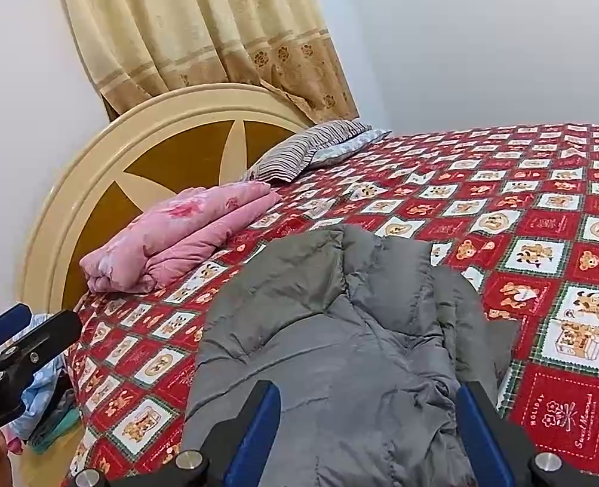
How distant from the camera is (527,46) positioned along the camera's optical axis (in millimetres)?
1639

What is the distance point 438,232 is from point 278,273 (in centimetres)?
35.8

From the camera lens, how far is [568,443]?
19.3 centimetres

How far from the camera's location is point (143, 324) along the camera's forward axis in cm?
71.3

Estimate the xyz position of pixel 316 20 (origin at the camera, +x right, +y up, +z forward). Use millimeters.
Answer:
(40, 1314, 1877)

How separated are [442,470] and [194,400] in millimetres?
230

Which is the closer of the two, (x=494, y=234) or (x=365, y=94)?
(x=494, y=234)

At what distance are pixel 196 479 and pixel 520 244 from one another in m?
0.52

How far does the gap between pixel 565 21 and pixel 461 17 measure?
64.8 cm

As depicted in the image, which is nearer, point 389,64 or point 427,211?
point 427,211

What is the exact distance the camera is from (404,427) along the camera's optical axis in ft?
0.52

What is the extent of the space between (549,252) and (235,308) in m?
0.41

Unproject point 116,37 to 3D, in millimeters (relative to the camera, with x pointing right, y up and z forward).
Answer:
(-800, 870, 1225)

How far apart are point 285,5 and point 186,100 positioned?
860mm

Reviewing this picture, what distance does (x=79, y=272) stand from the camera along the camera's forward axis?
117.0cm

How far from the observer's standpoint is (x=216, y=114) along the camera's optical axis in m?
1.56

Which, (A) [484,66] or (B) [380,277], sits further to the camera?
(A) [484,66]

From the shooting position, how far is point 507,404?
0.26m

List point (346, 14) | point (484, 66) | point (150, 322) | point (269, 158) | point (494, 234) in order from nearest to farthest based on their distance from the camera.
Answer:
point (494, 234), point (150, 322), point (269, 158), point (484, 66), point (346, 14)

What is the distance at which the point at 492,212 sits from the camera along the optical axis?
576 millimetres

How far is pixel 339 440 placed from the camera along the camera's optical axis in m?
0.17

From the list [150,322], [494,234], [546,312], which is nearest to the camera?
[546,312]

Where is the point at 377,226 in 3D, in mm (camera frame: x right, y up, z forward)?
(152, 35, 712)
